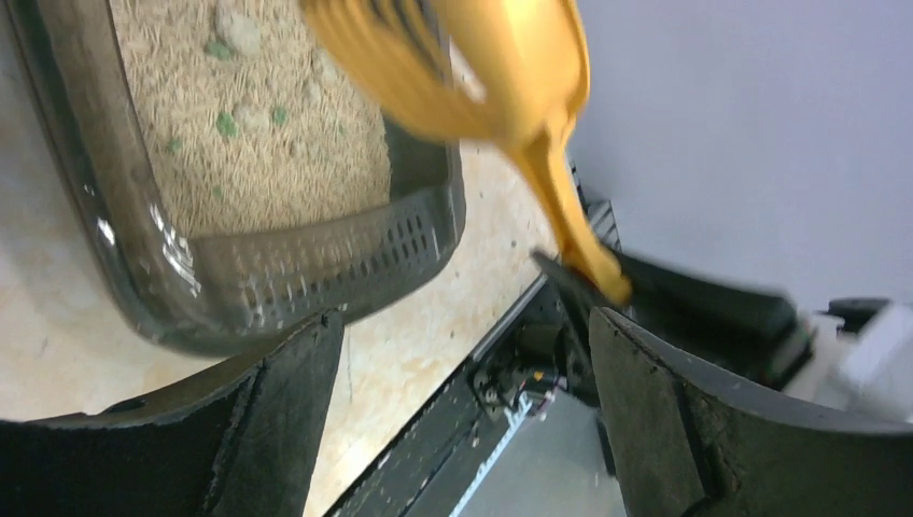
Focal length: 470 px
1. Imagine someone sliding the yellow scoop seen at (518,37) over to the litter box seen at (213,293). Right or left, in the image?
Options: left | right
left
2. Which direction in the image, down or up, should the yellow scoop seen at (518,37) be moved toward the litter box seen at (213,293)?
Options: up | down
down
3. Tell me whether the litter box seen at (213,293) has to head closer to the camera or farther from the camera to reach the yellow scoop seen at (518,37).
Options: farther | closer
closer
